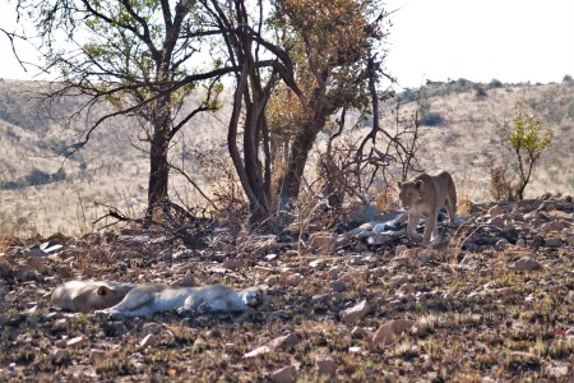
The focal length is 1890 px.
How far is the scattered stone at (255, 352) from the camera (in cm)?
1385.9
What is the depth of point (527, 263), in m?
20.312
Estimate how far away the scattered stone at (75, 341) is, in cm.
1484.0
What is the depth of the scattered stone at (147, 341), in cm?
1460.2
